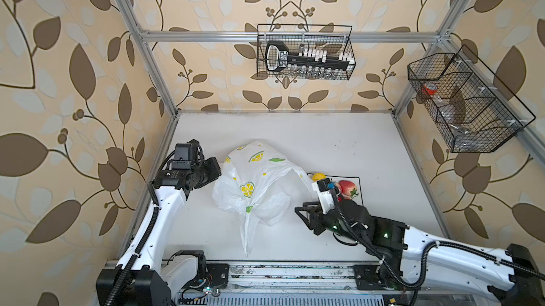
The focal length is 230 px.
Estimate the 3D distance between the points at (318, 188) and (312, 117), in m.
0.613
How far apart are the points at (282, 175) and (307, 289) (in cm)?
36.2
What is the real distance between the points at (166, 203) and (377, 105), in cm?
112.0
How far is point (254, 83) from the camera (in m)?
1.123
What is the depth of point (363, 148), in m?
1.084
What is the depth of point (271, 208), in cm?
89.6
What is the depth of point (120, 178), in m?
0.857
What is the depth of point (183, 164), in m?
0.614
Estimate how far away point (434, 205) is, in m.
0.951
